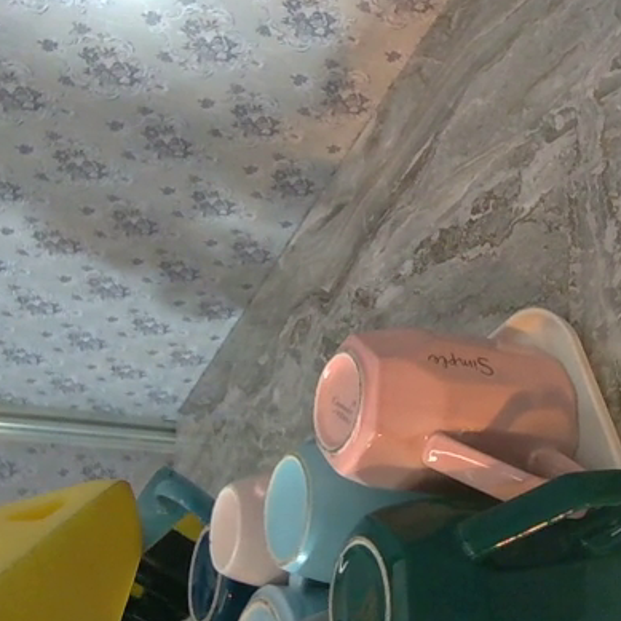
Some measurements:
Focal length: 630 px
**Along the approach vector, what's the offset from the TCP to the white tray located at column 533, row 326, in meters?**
0.227m.

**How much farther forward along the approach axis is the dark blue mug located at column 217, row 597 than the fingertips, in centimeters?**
22.0cm.

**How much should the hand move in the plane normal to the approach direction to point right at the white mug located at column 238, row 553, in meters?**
Left by 0.101m and down by 0.242m.

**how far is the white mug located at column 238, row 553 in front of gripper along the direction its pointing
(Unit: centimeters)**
19.7cm.

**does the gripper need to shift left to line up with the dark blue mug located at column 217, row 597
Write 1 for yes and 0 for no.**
1

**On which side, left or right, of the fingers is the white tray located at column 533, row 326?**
Right.

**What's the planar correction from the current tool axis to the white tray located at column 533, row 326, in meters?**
Right by 0.070m and down by 0.102m.

